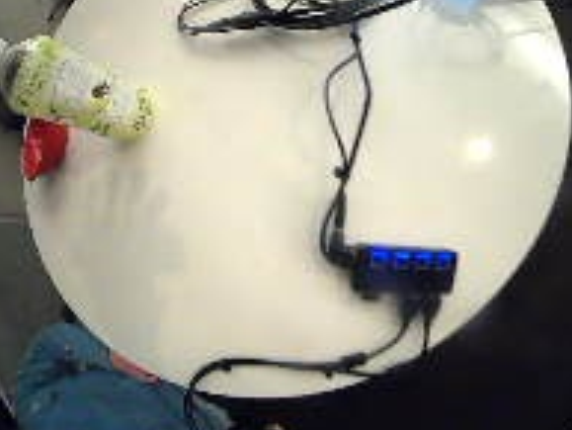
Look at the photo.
**Question:** Between the spot at (434, 137) and the spot at (419, 37), how far is it (centimeters)?
**Answer:** 11.8 centimeters.

**Question:** Depth reading at the spot at (434, 137) (centimeters)?
**Answer:** 17.2 centimeters.

**Question:** What's the distance from my viewpoint to the spot at (143, 212) (centimeters)?
**Answer:** 23.7 centimeters.

**Question:** Is the spot at (173, 327) at less than 20 centimeters from the camera? (yes/no)
**Answer:** No.

**Question:** Could you work out the distance between the spot at (460, 250) and the spot at (280, 34) (centimeters)?
**Answer:** 29.2 centimeters.

